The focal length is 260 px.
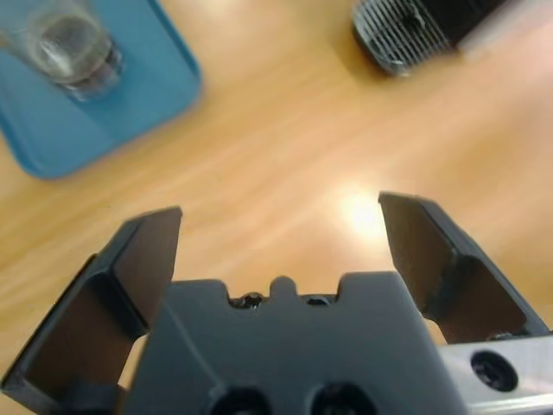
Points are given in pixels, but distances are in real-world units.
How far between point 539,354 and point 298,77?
256mm

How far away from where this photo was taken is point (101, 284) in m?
0.072

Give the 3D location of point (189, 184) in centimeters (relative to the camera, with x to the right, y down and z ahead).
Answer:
(-8.2, -3.5, 22.8)

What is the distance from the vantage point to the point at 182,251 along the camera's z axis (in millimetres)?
225

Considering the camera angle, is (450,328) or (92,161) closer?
(450,328)

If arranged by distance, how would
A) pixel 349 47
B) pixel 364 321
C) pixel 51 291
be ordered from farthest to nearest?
pixel 349 47 → pixel 51 291 → pixel 364 321

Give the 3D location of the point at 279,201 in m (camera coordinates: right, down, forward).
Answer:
(-0.002, -0.021, 0.235)

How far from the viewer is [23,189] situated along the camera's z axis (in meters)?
0.214

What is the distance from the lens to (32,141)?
0.217 m

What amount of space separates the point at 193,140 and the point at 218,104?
0.132ft

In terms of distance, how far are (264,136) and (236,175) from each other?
1.79 inches

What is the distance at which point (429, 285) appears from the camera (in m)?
0.086

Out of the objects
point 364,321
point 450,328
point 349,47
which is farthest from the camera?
point 349,47

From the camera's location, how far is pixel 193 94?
229mm

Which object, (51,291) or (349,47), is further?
(349,47)

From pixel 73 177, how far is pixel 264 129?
0.171 metres

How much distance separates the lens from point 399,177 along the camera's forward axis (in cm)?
24.6

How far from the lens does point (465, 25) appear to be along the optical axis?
215mm

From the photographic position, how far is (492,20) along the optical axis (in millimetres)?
204

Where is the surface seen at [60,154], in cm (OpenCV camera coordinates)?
(-19.1, -6.0, 21.8)

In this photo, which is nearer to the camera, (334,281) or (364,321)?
(364,321)

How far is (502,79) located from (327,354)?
0.356 metres

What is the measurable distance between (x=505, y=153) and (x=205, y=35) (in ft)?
1.041
